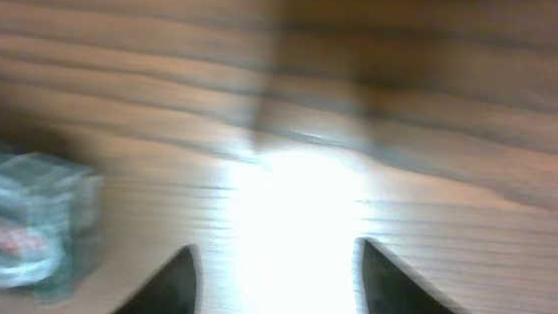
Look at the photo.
[request] What's the distance between the point at (x=547, y=128) and the point at (x=330, y=192)? [centimeters] A rough figure will do.
[reply] 8
[request] depth from camera for the point at (x=478, y=116)
[centimeters] A rough figure will do.
[reply] 11
[request] How much distance separates the camera from the point at (x=330, y=192)? [centimeters] A rough figure will do.
[reply] 13
[request] Let me know the depth of the point at (x=547, y=128). [centimeters] A rough figure will do.
[reply] 11
[request] Guess how far the point at (x=457, y=130) is from the lens. [centimeters] A rough figure will do.
[reply] 12
